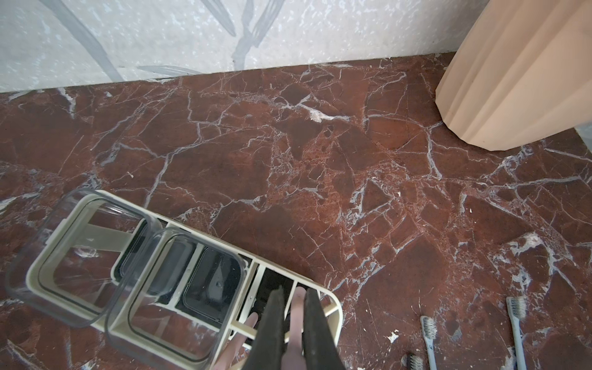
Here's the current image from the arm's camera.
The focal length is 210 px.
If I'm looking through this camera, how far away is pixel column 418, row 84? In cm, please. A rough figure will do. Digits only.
37
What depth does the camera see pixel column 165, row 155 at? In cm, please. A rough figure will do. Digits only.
30
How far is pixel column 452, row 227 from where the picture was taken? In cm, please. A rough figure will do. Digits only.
29
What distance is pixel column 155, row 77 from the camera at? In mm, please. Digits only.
344
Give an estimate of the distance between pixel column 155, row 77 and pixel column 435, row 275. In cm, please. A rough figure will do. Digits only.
50
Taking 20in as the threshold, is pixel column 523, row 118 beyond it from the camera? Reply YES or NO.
NO
